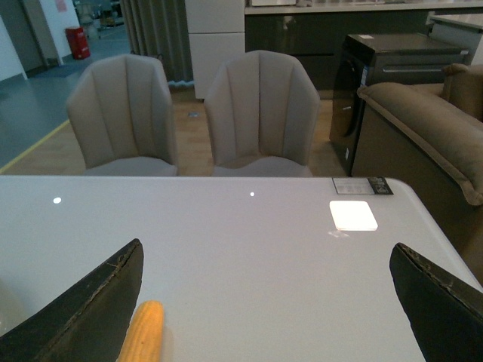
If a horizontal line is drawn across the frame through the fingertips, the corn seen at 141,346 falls below it.
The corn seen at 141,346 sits 38.0 centimetres from the camera.
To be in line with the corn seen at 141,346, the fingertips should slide 13.6 centimetres left.
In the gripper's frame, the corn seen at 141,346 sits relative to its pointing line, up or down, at 29.9 centimetres down.
